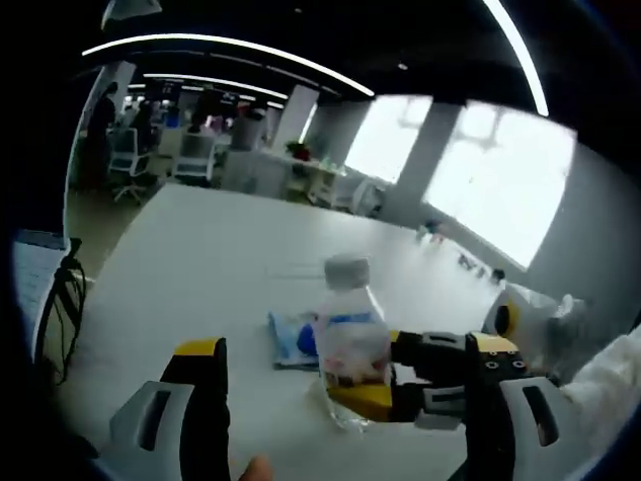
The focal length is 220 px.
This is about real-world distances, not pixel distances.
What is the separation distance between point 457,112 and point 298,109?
4119 millimetres

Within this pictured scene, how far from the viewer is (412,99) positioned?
3.01 meters

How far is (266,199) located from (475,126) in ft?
9.29

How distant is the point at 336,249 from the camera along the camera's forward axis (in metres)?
0.78

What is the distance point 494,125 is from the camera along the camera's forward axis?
1.74 metres

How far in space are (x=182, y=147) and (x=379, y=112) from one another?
3.69 meters

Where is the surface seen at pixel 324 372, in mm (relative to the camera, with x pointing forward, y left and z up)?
(141, -1, -99)

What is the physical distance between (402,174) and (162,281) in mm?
3453

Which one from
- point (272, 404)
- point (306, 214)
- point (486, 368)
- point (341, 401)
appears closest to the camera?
point (486, 368)

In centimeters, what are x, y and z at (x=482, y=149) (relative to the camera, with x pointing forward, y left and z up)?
(195.4, -199.4, 118.2)

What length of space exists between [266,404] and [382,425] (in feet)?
0.61

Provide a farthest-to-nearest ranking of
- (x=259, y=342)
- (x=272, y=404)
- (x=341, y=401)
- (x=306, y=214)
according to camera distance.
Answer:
(x=306, y=214), (x=259, y=342), (x=272, y=404), (x=341, y=401)

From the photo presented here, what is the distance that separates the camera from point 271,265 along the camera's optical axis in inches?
22.10

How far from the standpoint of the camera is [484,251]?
1.93m

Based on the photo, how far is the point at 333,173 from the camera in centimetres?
325.6

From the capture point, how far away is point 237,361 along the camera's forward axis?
0.29 metres

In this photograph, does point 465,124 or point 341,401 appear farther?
point 465,124

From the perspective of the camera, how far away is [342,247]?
812 mm

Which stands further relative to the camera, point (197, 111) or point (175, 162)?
point (197, 111)

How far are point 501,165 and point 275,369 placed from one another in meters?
2.81

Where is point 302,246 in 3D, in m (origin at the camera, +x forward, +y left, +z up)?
(0.711, 0.060, -0.020)

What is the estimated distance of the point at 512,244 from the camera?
5.274ft

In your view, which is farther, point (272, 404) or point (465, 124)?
point (465, 124)
